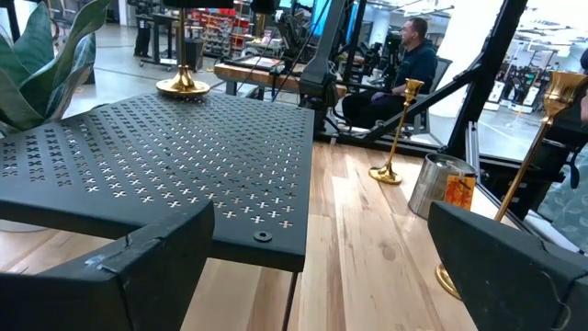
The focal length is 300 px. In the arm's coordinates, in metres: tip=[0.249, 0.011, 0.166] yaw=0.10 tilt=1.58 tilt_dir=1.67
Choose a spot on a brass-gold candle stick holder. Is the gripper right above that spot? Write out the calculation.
Brass-gold candle stick holder: at (562, 91)
Spot straight below the gripper: (307, 296)
Gap right in the image ≈ 0.258 m
Gap up in the image ≈ 0.217 m
Image right, in the arm's axes = (cos(yaw), sin(yaw)) = (cos(0.10), sin(0.10)) = (0.995, 0.100)
Image up, in the arm's axes = (-sin(yaw), cos(yaw)) = (-0.100, 0.995)
Move = gap right × image right + gap up × image up = 0.258 × (0.995, 0.100) + 0.217 × (-0.100, 0.995) = (0.235, 0.242) m
Goal = tip + move = (0.249, 0.011) + (0.235, 0.242) = (0.484, 0.253) m
Length of the move = √(0.235² + 0.242²) = 0.337 m
Lined up (within 0.02 m)? 0.337 ≥ 0.02, so no
